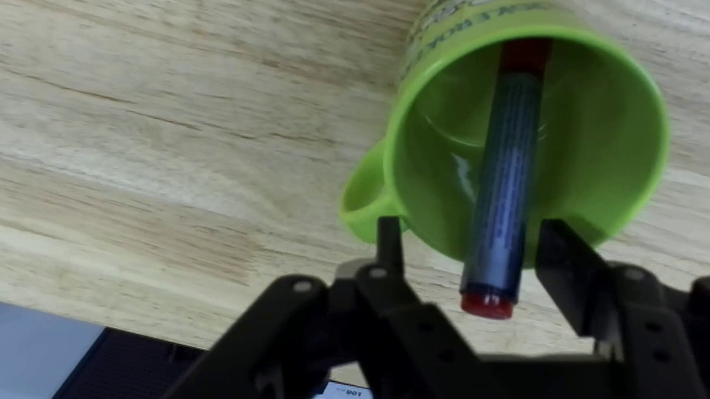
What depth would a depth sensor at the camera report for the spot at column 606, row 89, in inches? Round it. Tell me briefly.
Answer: The depth of the spot at column 606, row 89 is 7in.
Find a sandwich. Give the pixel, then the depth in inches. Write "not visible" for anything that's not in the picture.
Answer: not visible
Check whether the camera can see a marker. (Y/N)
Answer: Y
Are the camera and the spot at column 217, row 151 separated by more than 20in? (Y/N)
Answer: N
